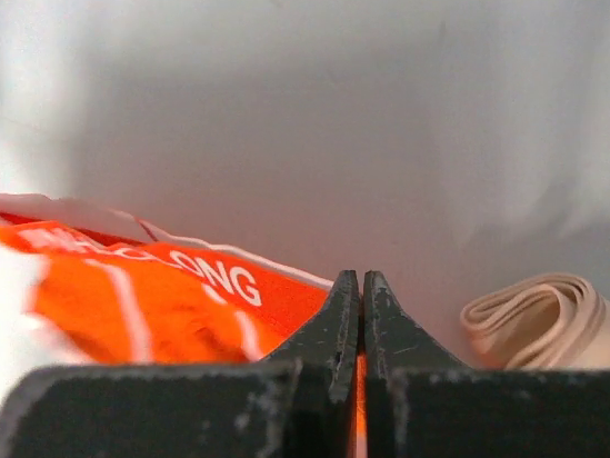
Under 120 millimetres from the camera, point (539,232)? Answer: No.
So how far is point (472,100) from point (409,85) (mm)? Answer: Around 36 millimetres.
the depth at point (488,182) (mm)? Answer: Around 240 millimetres.
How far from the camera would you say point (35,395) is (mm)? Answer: Around 37 millimetres.
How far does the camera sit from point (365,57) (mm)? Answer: Around 264 millimetres.
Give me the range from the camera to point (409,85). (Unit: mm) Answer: Around 254 millimetres.
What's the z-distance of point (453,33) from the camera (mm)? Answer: Around 240 millimetres.
